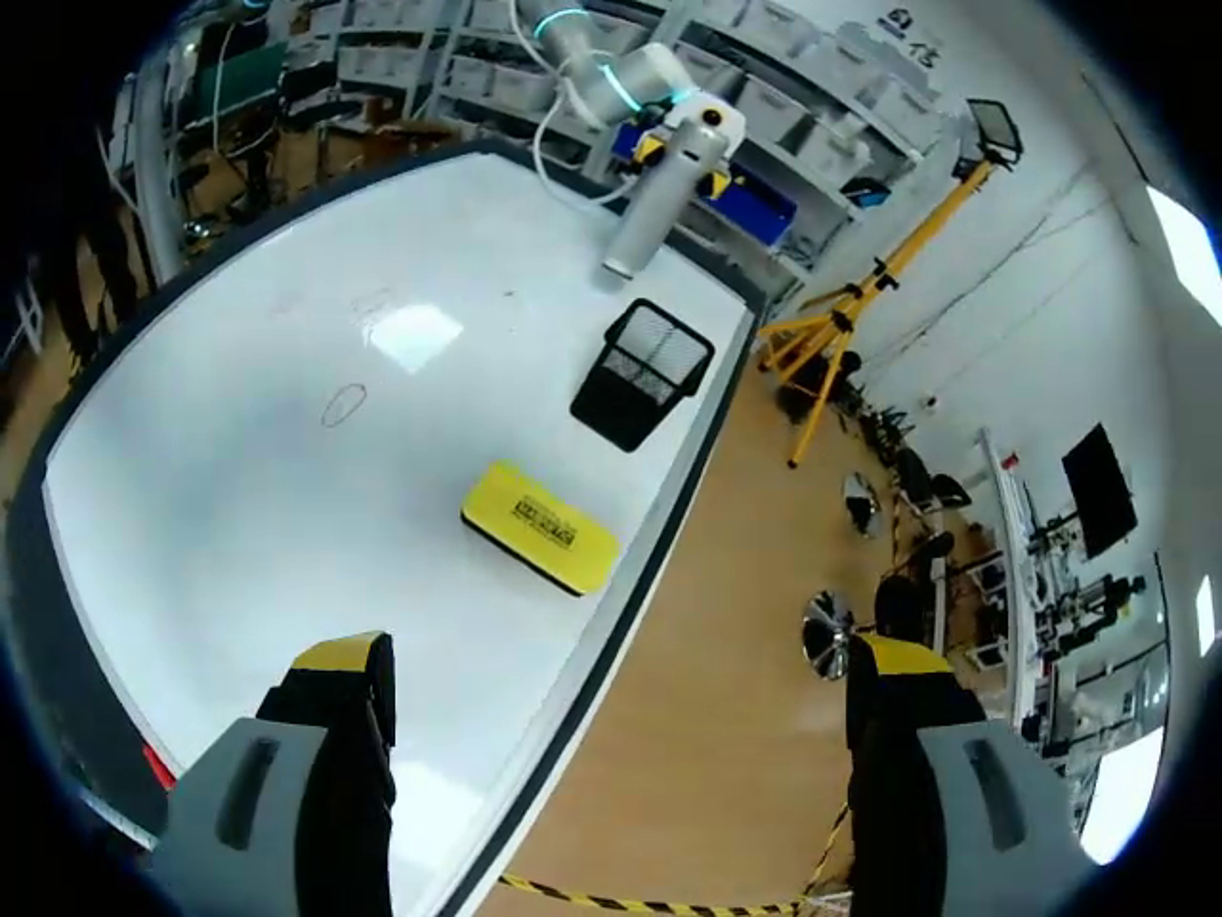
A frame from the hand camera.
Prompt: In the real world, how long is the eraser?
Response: About 4.4 inches, I think.

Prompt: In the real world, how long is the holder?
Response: About 4.7 inches, I think.

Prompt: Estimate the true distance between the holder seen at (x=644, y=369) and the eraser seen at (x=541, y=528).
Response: Close to 5.3 inches.

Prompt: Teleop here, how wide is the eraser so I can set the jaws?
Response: Best guess: 2.0 inches.

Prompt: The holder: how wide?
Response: Somewhere near 2.8 inches.

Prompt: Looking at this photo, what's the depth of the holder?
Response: Looks like 11.2 inches.

